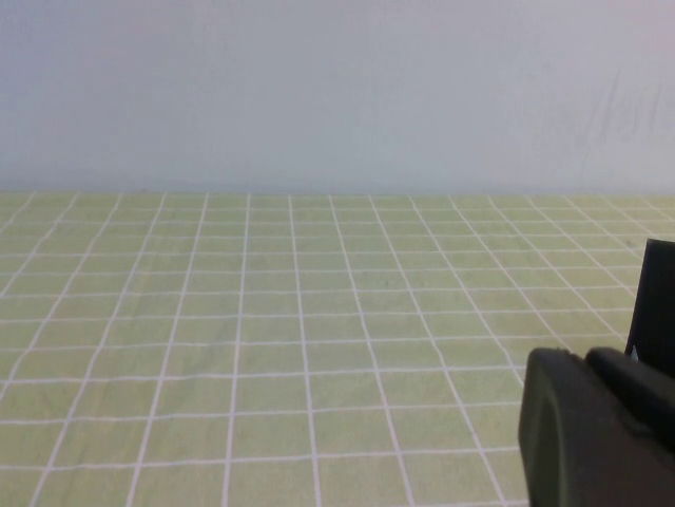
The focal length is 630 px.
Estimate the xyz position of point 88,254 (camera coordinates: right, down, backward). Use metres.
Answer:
(-0.238, -0.008, -0.622)

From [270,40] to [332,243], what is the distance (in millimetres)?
231

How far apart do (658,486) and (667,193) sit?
86.8 centimetres

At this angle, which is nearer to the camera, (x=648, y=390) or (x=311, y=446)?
(x=648, y=390)

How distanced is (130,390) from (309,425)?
0.124 m

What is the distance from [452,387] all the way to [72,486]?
24.2cm

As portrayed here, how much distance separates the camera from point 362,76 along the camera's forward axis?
0.721 metres

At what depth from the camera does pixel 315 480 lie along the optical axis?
13.93 inches

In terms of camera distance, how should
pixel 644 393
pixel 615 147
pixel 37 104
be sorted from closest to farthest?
pixel 644 393 → pixel 37 104 → pixel 615 147

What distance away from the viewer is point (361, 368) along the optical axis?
17.90 inches

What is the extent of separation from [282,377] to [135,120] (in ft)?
1.355

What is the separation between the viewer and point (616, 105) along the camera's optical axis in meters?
0.771

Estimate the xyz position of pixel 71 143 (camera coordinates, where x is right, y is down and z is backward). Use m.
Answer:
(-0.297, -0.135, -0.728)

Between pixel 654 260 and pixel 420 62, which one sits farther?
pixel 420 62

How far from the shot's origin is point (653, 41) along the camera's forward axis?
738mm

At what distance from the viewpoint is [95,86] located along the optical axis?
69.8cm

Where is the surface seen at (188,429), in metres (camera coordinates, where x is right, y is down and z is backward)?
(-0.089, 0.102, -0.391)

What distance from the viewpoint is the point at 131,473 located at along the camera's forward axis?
1.168ft

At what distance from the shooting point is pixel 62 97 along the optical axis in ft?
2.298

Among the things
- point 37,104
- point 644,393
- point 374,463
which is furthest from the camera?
point 37,104

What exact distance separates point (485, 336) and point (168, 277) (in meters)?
0.285

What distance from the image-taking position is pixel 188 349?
0.473m
